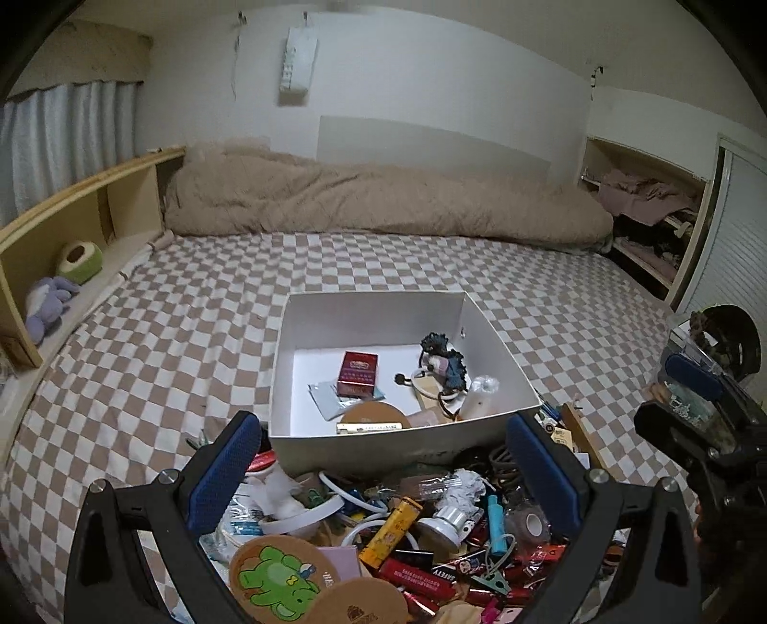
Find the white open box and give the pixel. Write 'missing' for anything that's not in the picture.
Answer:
(383, 444)
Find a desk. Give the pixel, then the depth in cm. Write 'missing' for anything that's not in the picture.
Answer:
missing
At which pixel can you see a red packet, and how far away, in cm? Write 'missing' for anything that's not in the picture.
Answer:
(356, 373), 44.2 cm
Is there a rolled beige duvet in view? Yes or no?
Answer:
Yes.
